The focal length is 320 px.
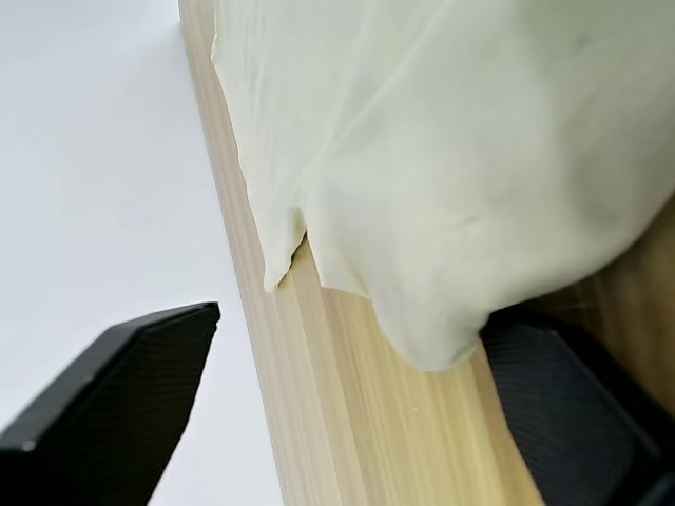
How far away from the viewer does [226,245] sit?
23.82 inches

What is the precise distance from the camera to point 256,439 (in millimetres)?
552

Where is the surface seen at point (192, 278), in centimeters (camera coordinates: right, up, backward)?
(-27.5, -0.9, -58.3)

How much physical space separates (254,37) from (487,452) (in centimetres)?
30.7

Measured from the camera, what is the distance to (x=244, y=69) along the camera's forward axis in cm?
28.9

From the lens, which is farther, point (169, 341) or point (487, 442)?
point (487, 442)

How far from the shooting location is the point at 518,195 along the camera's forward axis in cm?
8.0

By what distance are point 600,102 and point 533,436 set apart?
72 mm

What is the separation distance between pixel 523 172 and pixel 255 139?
0.889 ft

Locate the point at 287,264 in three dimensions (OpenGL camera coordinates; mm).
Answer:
(-50, 9, -287)

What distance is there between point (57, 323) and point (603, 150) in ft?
2.157

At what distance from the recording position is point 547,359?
6.5cm

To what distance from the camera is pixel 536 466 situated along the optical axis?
0.220 feet

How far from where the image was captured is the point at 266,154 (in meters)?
0.273

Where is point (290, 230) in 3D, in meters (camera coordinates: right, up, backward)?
(-0.042, 0.035, -0.257)

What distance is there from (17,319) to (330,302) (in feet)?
1.778

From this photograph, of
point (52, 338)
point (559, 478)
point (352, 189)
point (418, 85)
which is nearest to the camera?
point (559, 478)

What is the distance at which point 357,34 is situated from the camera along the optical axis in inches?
5.28

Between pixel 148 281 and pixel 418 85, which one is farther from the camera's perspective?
pixel 148 281

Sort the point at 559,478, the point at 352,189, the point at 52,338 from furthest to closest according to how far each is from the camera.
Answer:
the point at 52,338 > the point at 352,189 > the point at 559,478

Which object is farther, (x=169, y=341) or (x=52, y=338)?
(x=52, y=338)

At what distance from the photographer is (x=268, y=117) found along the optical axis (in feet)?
0.833

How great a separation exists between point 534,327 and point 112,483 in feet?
0.287
